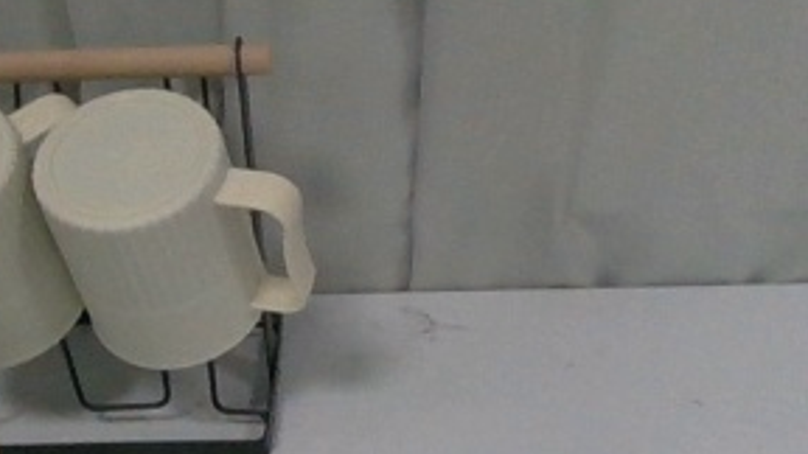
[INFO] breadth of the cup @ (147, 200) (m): 0.089
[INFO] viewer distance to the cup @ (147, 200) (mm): 415
